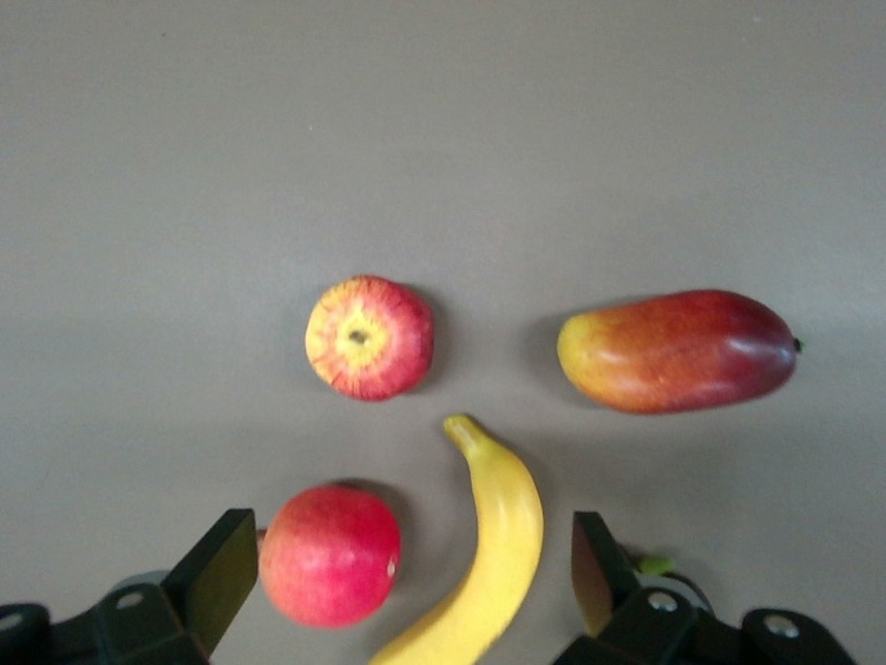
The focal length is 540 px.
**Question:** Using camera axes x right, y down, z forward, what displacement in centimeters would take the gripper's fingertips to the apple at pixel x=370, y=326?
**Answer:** (-3.0, -6.9, 11.8)

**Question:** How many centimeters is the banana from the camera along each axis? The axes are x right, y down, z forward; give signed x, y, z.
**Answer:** (1.4, 15.9, 30.4)

